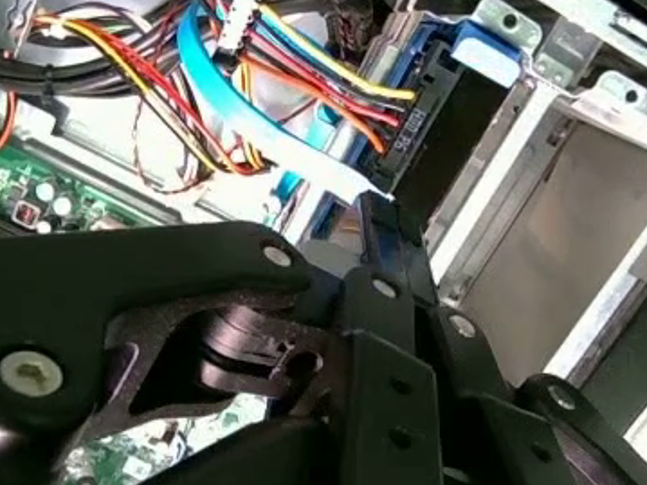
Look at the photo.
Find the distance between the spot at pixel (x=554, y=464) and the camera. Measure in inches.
Roughly 3.6 inches.

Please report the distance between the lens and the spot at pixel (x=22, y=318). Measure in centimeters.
7.6 centimeters, roughly.

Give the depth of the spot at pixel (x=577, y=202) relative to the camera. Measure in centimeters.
It's roughly 28.0 centimeters from the lens.

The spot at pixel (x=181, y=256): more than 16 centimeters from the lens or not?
No

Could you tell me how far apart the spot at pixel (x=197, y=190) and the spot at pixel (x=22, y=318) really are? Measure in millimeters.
About 259 millimeters apart.

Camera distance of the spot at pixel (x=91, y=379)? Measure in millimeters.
The camera is 73 millimeters from the spot at pixel (x=91, y=379).

